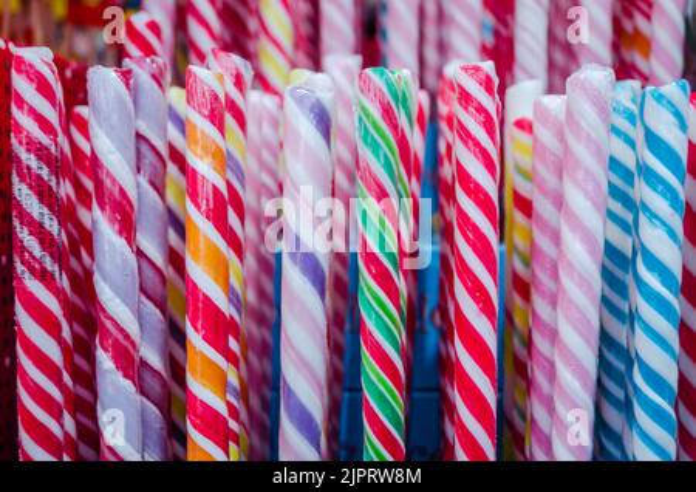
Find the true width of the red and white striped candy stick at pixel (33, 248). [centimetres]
1.6 centimetres.
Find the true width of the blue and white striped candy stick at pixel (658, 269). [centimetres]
1.6 centimetres.
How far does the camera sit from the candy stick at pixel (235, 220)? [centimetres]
49.2 centimetres.
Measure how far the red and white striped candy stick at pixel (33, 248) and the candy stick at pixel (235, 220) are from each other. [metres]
0.074 metres.
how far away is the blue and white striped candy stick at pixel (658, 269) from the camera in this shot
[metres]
0.478 metres.
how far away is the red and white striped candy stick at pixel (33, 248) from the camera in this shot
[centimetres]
48.7 centimetres.
